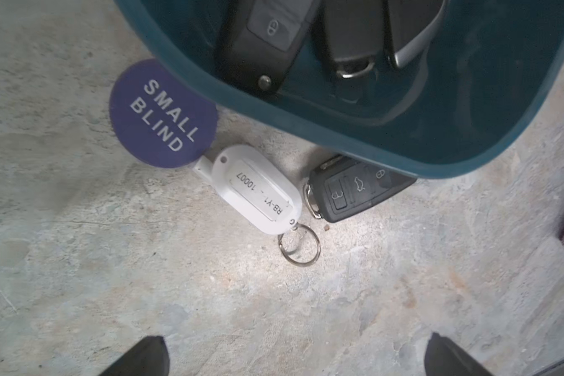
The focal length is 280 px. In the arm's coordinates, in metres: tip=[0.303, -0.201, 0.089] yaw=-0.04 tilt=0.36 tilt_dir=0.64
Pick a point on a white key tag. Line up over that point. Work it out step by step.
White key tag: pixel (257, 188)
Spot straight below the gripper: (262, 246)
Offset right in the image ≈ -0.003 m
Offset up in the image ≈ 0.036 m
Image right, in the arm's axes = (cos(yaw), sin(yaw)) = (cos(-0.04), sin(-0.04)) = (0.999, -0.040)
Image up, in the arm's axes = (-sin(yaw), cos(yaw)) = (0.040, 0.999)
Move = offset right * image right + offset up * image up = -0.003 * (0.999, -0.040) + 0.036 * (0.040, 0.999) = (-0.002, 0.036) m
Target = tip + move = (0.303, -0.201) + (-0.002, 0.036) = (0.301, -0.165) m
Distance to move = sqrt((-0.002)^2 + 0.036^2) = 0.036 m
Lined up already (within 0.02 m)? 0.036 >= 0.02, so no
